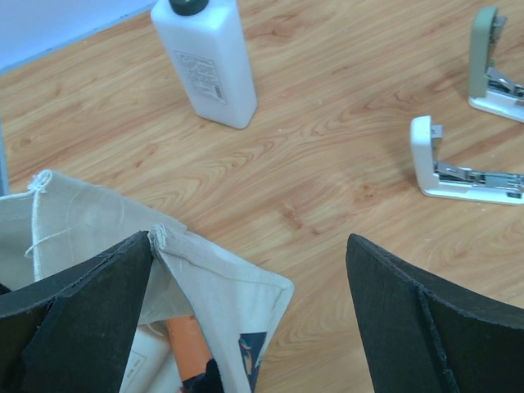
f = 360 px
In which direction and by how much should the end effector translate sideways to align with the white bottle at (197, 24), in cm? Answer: I'd say 4.7cm left.
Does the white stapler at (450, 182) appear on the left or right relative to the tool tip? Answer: Looks like right.
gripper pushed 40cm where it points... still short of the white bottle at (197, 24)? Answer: Nope.
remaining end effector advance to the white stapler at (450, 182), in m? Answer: Approx. 0.164m.
